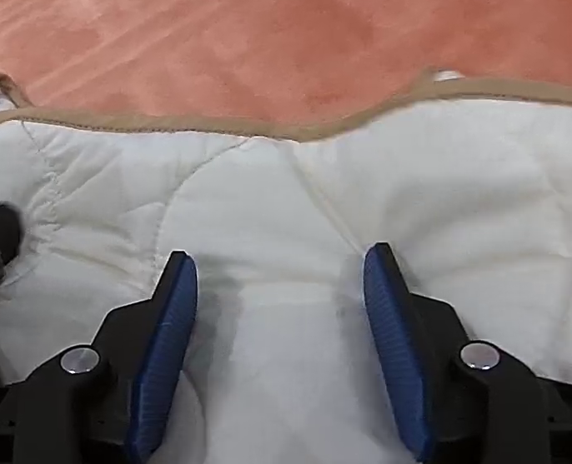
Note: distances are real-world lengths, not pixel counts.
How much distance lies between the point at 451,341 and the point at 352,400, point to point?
3.3 centimetres
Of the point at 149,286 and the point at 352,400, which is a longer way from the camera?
The point at 149,286
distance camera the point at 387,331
10.0 centimetres
